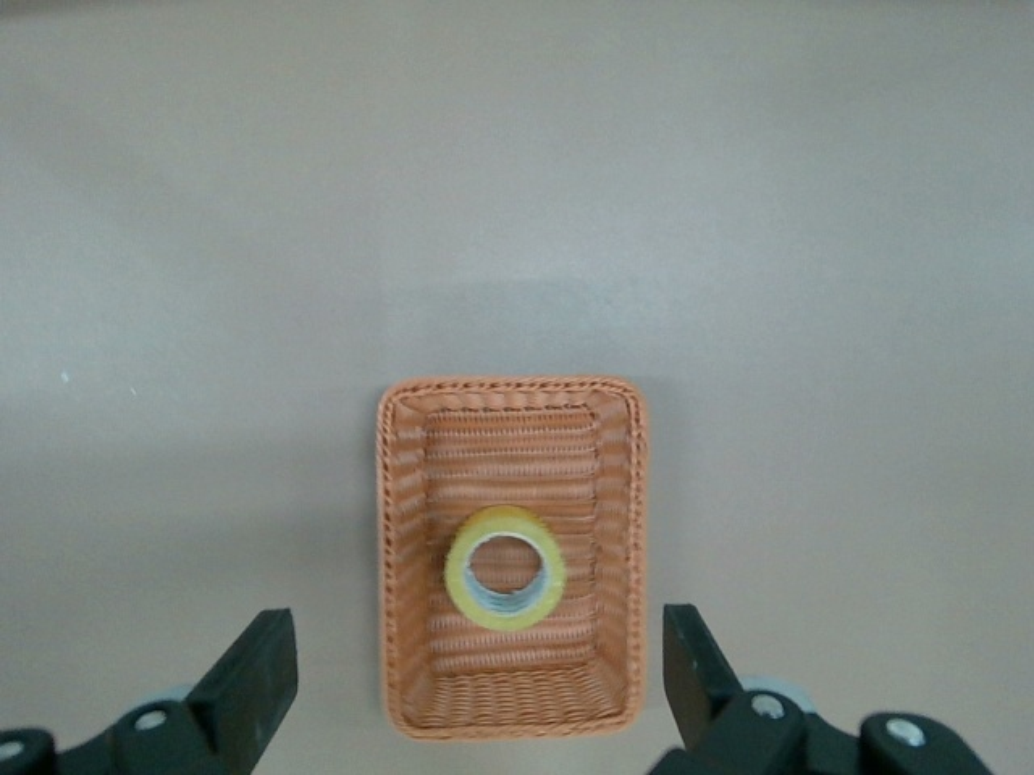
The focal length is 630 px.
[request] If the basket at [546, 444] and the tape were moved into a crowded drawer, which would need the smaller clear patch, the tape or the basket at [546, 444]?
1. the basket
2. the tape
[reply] 2.
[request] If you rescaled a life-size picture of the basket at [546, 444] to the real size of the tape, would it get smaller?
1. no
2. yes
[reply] 2.
